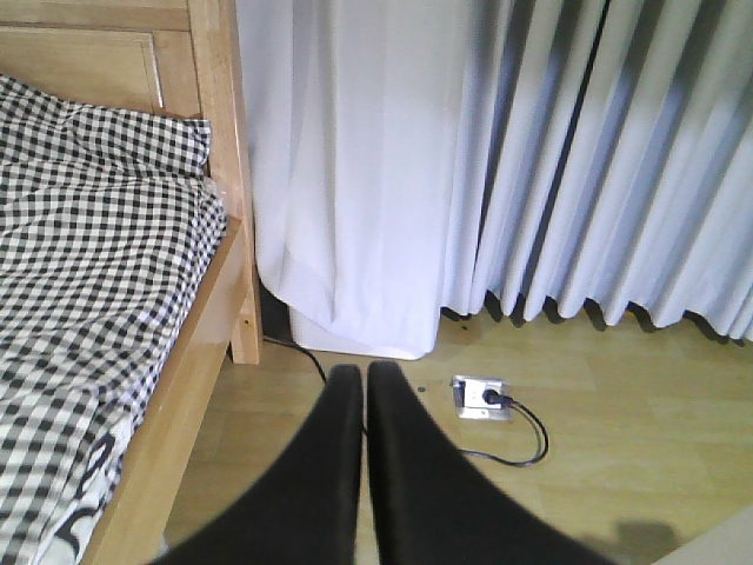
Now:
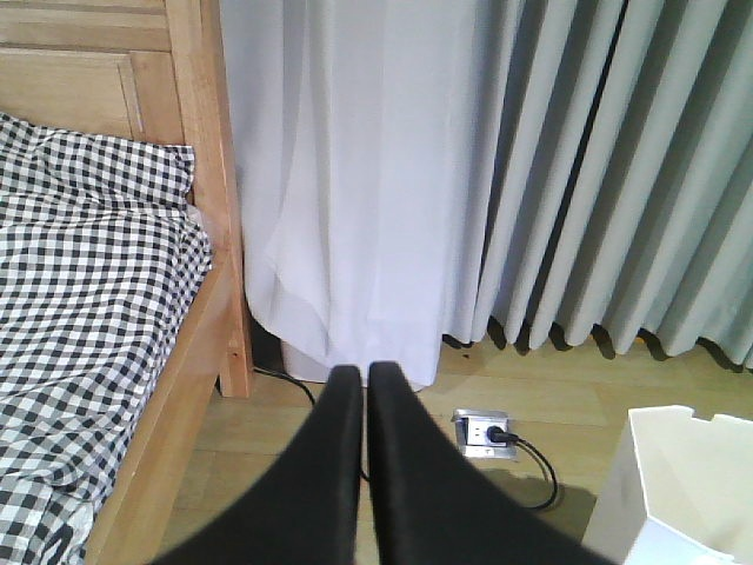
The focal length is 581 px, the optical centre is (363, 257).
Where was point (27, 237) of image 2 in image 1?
[61, 198]
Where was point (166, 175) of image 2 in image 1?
[185, 147]
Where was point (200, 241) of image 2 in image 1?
[216, 209]
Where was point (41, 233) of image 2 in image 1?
[74, 195]
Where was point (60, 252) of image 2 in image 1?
[91, 212]
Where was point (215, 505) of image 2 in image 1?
[229, 458]
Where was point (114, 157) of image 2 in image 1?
[137, 129]
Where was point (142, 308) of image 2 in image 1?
[167, 262]
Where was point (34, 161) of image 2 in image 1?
[64, 132]
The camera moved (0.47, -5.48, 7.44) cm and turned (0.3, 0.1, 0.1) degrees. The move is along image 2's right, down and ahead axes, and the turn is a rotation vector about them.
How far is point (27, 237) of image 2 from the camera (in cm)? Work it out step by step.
Match in image 1: (61, 198)
Lens distortion: small
With the camera's turn undone = (61, 198) rotated by (-0.3, -0.1, -0.1) degrees = (60, 202)
Parallax in y = 202 - 237 = -35 px
Pixels from centre = 202 - 257 = -55 px
Depth = (focal length · move down - pixels from centre · move ahead) / parallax = (581 · (-5.48) - (-55) · 7.44) / (-35) = (-3183.88 - (-409.2)) / (-35) = -2774.68 / (-35) = 79.3 cm
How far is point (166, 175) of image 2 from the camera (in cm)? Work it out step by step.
Match in image 1: (185, 147)
Lens distortion: small
With the camera's turn undone = (185, 147) rotated by (-0.3, -0.1, -0.1) degrees = (184, 150)
Parallax in y = 150 - 175 = -25 px
Pixels from centre = 150 - 257 = -107 px
Depth = (focal length · move down - pixels from centre · move ahead) / parallax = (581 · (-5.48) - (-107) · 7.44) / (-25) = (-3183.88 - (-796.08)) / (-25) = -2387.8 / (-25) = 95.5 cm
